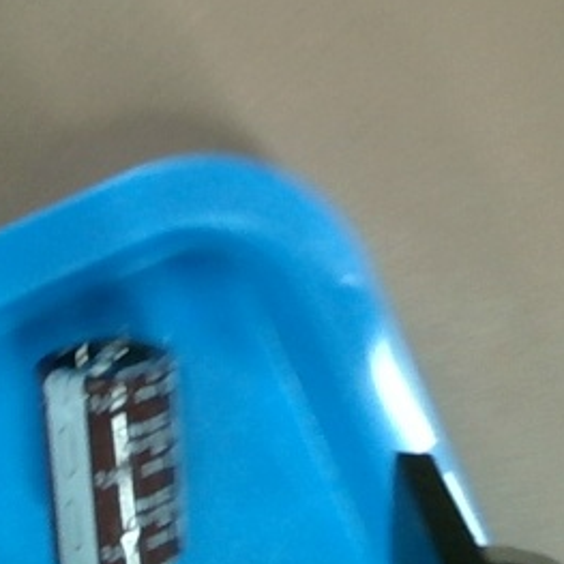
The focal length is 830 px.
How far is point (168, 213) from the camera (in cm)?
16.1
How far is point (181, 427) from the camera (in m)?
0.198
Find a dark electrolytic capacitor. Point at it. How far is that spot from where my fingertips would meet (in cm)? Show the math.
Where the fingertips would meet: pixel (167, 505), depth: about 16.4 cm
Dark electrolytic capacitor: pixel (110, 387), depth: about 18.0 cm
Ahead = object depth - fingertip depth = 18.0 - 16.4 = 1.6 cm
Right of the fingertips: about -1.3 cm
Down from the fingertips: about -2.0 cm
Total distance = sqrt(ahead^2 + right^2 + down^2) = sqrt(1.6^2 + (-1.3)^2 + (-2.0)^2) = 2.9 cm
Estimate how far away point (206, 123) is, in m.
0.193
